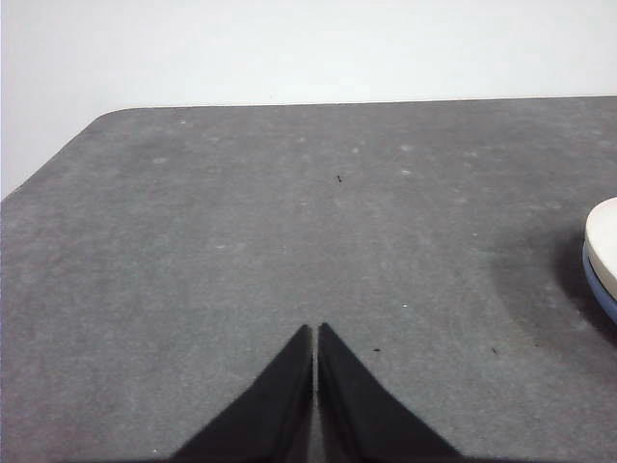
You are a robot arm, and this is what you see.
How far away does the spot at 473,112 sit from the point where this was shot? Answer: 66.8 centimeters
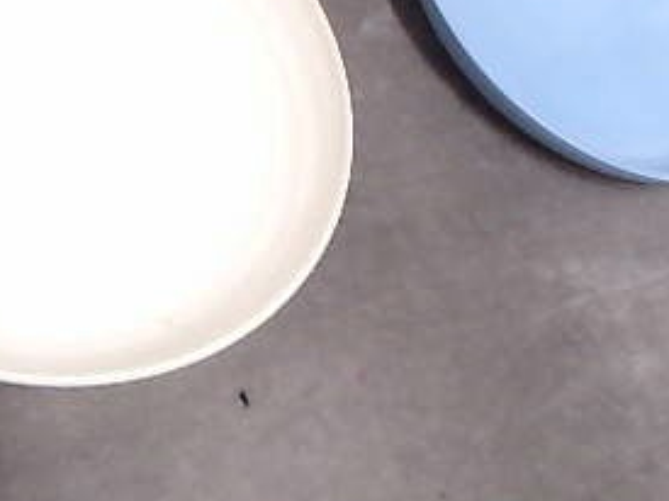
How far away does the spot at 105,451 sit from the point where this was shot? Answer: 32.1 centimeters
